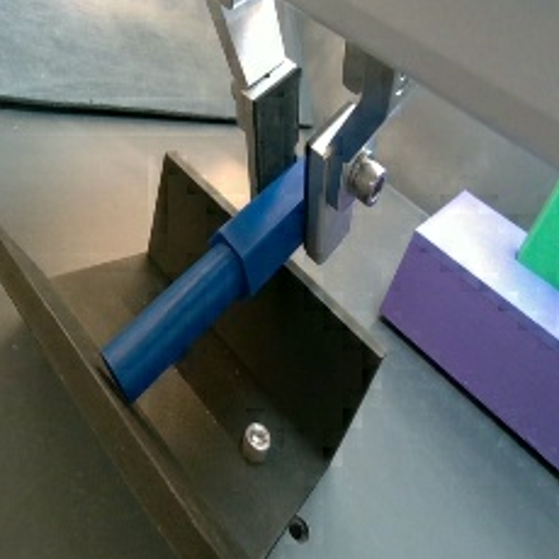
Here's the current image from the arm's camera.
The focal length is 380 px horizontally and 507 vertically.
Which is closest to the camera between point <290, 52> and point <207, 409>? Point <207, 409> is the nearer one.
Which is closest to the camera between point <164, 61> and point <288, 117>? Point <288, 117> is the nearer one.
Which is closest to the camera between point <550, 295> and point <147, 110>? Point <550, 295> is the nearer one.
i need the depth for point <78, 30>
Answer in inches. I'd estimate 11.7 inches.
How far off is point <164, 61> from point <288, 117>? Answer in inches. That's roughly 10.6 inches.
If you measured straight from point <78, 30> to point <290, 52> with a ruler, what would you get? Answer in inches. Roughly 13.0 inches.
